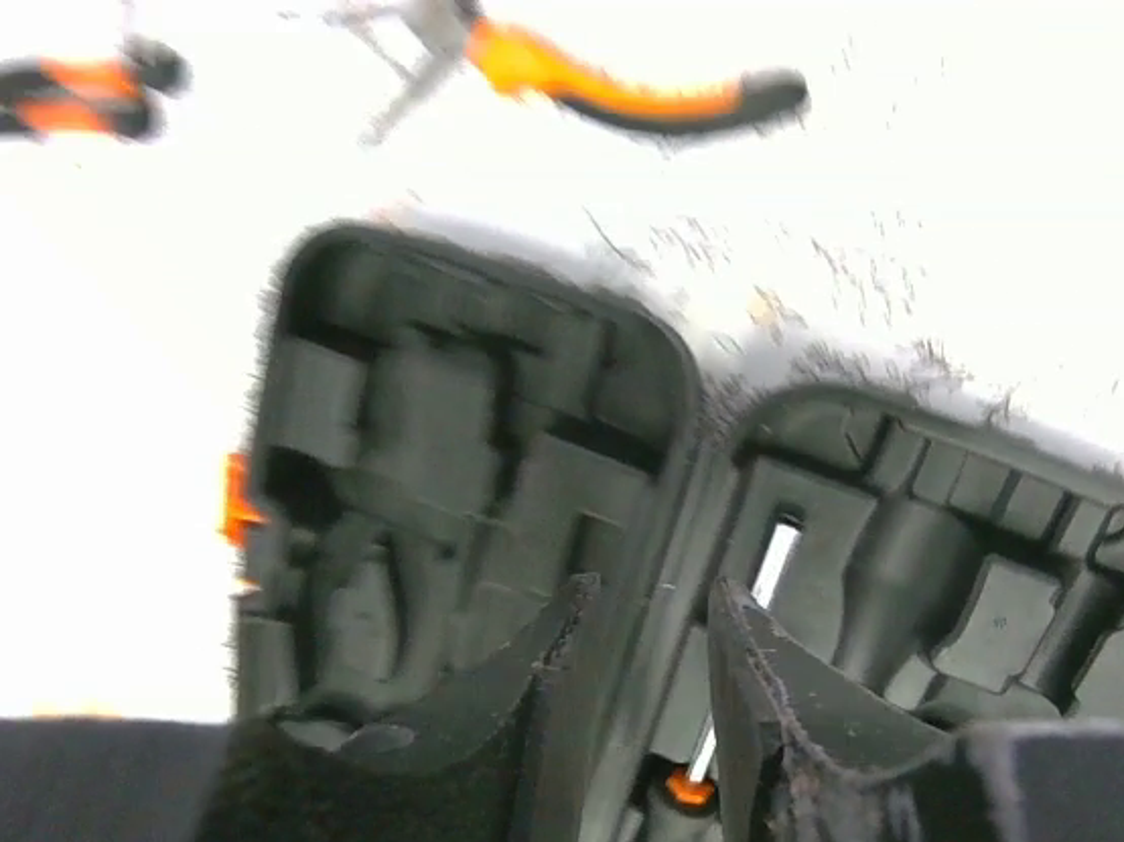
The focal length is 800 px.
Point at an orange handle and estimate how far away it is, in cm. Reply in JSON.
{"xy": [516, 59], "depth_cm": 21.3}
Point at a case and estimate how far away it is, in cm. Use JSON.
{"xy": [479, 435], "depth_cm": 24.3}
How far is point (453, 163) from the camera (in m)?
0.247
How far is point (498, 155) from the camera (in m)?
0.242
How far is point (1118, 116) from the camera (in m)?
0.193
